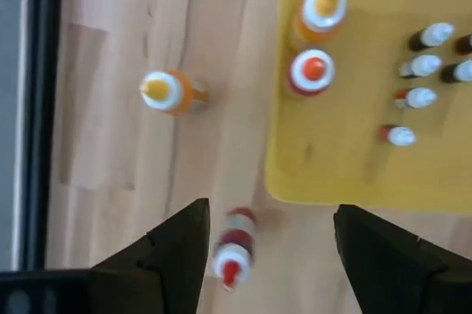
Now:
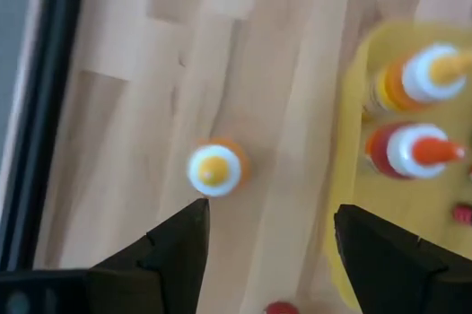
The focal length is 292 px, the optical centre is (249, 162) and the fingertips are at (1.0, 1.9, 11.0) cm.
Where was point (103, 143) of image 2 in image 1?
[92, 84]
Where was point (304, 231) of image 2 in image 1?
[256, 150]
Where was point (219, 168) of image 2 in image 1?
[162, 90]
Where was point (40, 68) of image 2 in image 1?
[36, 23]
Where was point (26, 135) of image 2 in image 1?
[32, 86]
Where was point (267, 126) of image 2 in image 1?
[222, 65]
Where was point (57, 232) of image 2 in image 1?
[65, 161]
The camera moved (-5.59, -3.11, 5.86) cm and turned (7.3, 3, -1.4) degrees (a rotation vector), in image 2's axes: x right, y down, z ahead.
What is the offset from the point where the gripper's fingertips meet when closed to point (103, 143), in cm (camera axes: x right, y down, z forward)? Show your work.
In image 1: (92, 84)
Lens distortion: small
With the camera's turn undone = (92, 84) rotated by (-7.3, -3, 1.4) degrees = (78, 117)
Disparity in y = 117 - 143 = -26 px
Pixels from centre = 117 - 162 = -45 px
Depth = (focal length * move down - pixels from centre * move ahead) / disparity = (292 * (-3.11) - (-45) * 5.86) / (-26) = (-908.12 - (-263.7)) / (-26) = -644.42 / (-26) = 24.8 cm
Right of the camera = (x - centre x) * depth / focal length = (103 - 249) * 24.8 / 292 = -12.4 cm
Down from the camera = (y - centre y) * depth / focal length = (143 - 162) * 24.8 / 292 = -1.6 cm
From the fingertips = (right, down, depth) - fingertips = (-12.4, -1.6, 24.8) - (1.0, 1.9, 11.0) = (-13.4, -3.5, 13.8) cm
Between the fingers? no
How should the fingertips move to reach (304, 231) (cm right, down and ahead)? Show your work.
In image 1: (256, 150)
Lens distortion: small
With the camera's turn undone = (256, 150) rotated by (-7.3, -3, 1.4) degrees = (241, 187)
Disparity in x = 241 - 304 = -63 px
Pixels from centre = 241 - 249 = -8 px
Depth = (focal length * move right - pixels from centre * move ahead) / disparity = (292 * (-5.59) - (-8) * 5.86) / (-63) = (-1632.28 - (-46.88)) / (-63) = -1585.4 / (-63) = 25.2 cm
Right of the camera = (x - centre x) * depth / focal length = (304 - 249) * 25.2 / 292 = 4.7 cm
Down from the camera = (y - centre y) * depth / focal length = (231 - 162) * 25.2 / 292 = 6.0 cm
From the fingertips = (right, down, depth) - fingertips = (4.7, 6.0, 25.2) - (1.0, 1.9, 11.0) = (3.7, 4.1, 14.2) cm
Between the fingers? no
